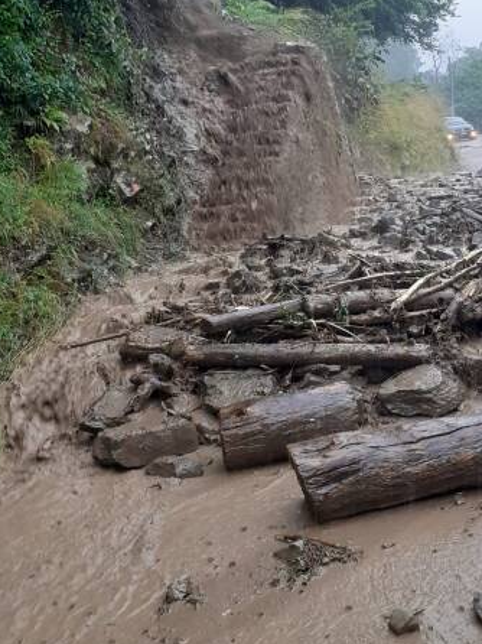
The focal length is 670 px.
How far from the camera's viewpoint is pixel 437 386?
4167 mm

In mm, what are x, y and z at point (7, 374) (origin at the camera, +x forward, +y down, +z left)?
(4755, 359, 1627)

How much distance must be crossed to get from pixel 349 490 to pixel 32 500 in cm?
186

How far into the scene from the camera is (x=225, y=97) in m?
9.64

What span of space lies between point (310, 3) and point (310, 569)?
17.3 meters

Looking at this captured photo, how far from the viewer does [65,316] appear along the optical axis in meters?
5.55

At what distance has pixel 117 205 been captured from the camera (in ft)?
24.6

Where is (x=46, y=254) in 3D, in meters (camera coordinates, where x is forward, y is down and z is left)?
(5.89, -0.60, 1.71)

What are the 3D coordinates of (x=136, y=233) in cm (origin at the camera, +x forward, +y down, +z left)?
(745, -100, 117)

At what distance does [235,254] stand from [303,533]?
5.19m

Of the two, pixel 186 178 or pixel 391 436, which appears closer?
pixel 391 436

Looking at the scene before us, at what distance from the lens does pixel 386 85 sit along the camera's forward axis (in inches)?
805

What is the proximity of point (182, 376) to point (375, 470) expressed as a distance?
6.39ft

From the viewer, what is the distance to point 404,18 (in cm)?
1968

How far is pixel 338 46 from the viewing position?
1649 centimetres

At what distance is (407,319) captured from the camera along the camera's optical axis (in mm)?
5085

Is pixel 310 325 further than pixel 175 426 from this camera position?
Yes

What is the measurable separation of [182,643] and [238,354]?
2.32 m

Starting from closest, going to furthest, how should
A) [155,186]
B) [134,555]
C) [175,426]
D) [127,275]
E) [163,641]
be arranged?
[163,641]
[134,555]
[175,426]
[127,275]
[155,186]

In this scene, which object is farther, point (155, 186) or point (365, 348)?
point (155, 186)

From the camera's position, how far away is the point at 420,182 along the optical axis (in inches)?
553

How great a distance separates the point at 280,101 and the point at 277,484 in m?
7.28

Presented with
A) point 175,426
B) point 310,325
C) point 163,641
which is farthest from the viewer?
point 310,325
